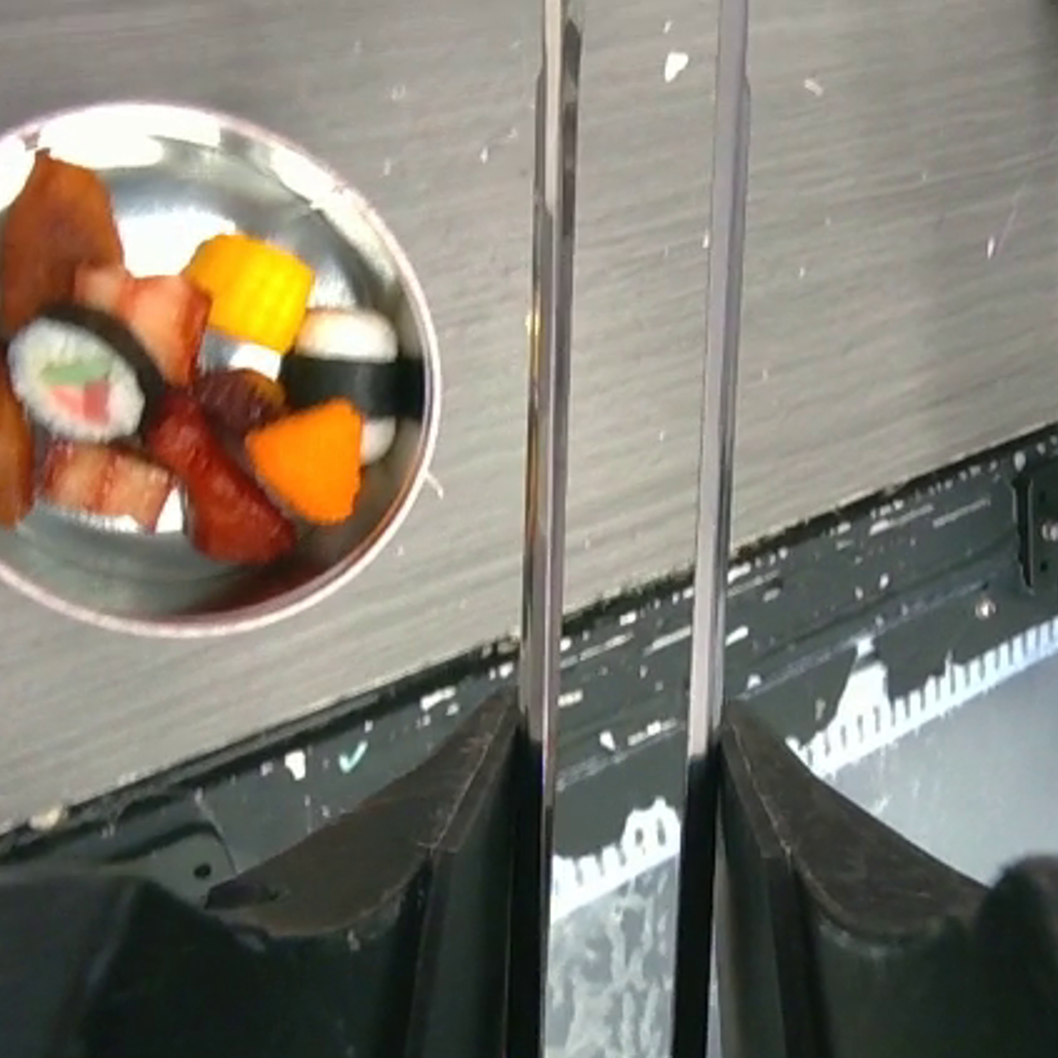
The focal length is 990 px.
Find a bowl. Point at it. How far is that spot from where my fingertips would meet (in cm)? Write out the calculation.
Where the fingertips would meet: at (612, 712), depth ~ 14.9 cm
Bowl: at (188, 176), depth ~ 29.4 cm
Ahead = object depth - fingertip depth = 29.4 - 14.9 = 14.5 cm
Right of the fingertips ~ -13.0 cm
Down from the fingertips ~ -14.5 cm
Straight-line distance = sqrt(ahead**2 + right**2 + down**2) = sqrt(14.5**2 + (-13.0)**2 + (-14.5)**2) = 24.3 cm
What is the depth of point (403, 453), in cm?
30.7
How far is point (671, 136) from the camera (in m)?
0.37
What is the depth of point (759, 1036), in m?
0.09
